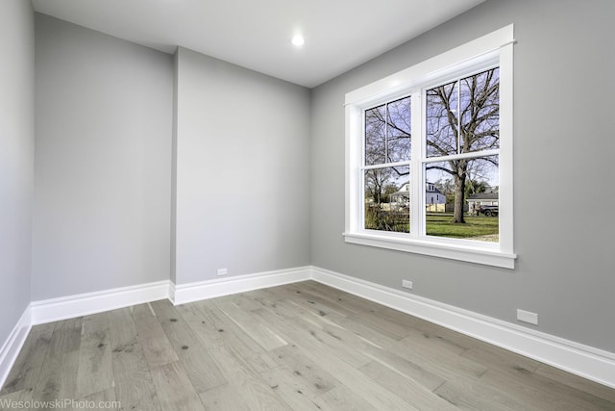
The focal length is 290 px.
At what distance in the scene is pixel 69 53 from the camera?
9.40ft

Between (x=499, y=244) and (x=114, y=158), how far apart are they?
3.86 m

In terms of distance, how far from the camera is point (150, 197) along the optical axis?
331 cm

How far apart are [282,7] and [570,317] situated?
3366 mm

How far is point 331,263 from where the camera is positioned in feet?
13.3

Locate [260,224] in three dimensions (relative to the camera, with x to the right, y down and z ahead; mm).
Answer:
(-639, 263, 3932)

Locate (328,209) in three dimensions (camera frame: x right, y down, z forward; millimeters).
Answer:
(296, 55, 4109)

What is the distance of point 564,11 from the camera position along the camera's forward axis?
2.08m

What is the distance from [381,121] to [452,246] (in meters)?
1.75

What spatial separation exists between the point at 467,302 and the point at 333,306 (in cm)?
134

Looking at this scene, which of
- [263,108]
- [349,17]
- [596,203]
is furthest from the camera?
[263,108]

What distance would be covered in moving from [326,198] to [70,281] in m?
3.05

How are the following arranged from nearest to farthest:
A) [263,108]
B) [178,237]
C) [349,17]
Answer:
[349,17]
[178,237]
[263,108]

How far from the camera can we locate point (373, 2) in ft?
8.29

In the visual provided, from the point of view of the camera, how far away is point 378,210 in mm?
3646

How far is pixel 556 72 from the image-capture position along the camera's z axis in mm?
2104

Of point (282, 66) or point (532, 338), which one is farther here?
point (282, 66)

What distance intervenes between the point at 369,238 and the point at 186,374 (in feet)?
7.59

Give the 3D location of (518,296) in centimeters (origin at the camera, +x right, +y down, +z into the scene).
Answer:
(167, 72, 227)

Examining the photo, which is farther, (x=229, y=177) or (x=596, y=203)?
(x=229, y=177)

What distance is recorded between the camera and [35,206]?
8.84ft

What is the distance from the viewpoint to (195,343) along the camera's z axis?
2.37m

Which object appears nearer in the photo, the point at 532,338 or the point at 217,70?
the point at 532,338
